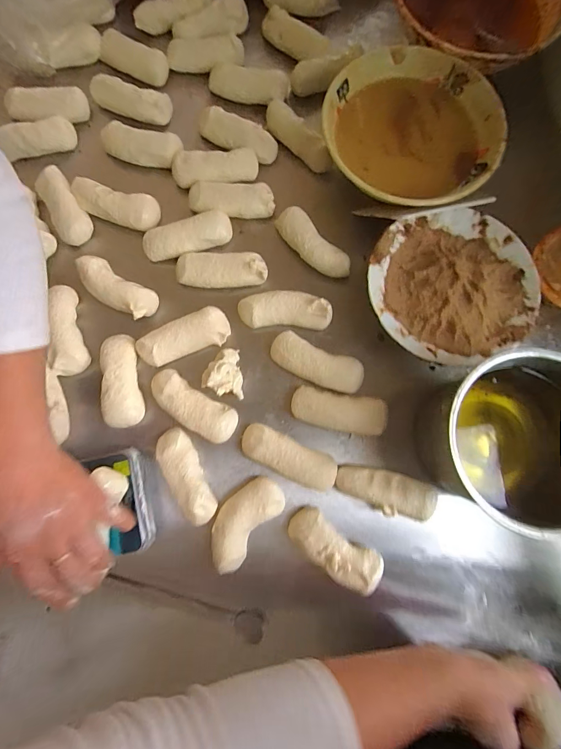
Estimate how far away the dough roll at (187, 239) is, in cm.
44.6
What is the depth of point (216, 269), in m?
0.423
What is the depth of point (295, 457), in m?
0.377
